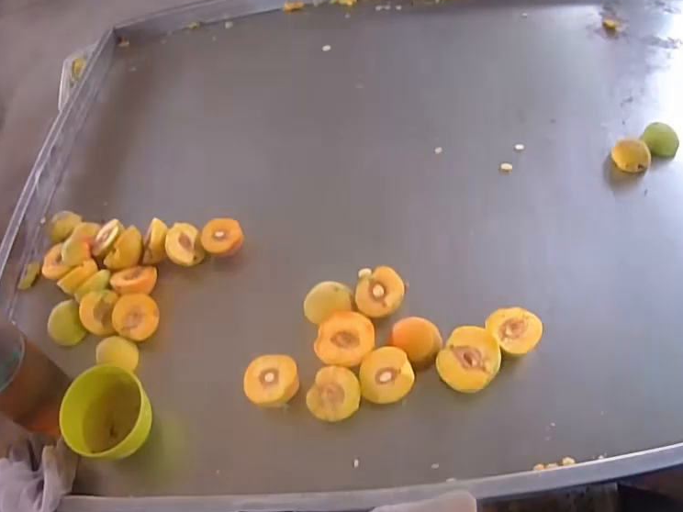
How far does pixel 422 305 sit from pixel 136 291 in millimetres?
374

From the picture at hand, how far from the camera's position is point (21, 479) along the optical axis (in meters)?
0.542

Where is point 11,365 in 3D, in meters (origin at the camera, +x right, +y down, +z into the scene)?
(-0.383, 0.122, 0.564)

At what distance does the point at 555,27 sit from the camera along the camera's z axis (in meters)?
1.027

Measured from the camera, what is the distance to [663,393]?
0.551 m

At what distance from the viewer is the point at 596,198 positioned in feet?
2.423

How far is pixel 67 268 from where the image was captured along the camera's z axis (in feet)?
2.435

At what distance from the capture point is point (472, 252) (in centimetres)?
71.0

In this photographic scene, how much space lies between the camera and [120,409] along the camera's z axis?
623 millimetres

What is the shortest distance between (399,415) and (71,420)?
382mm

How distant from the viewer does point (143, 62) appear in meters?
1.146

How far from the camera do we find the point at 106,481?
0.586 m

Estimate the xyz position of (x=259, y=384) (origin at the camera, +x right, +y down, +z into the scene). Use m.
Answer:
(-0.091, 0.141, 0.608)

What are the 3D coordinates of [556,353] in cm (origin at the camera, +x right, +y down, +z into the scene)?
(24.3, 10.9, 59.9)
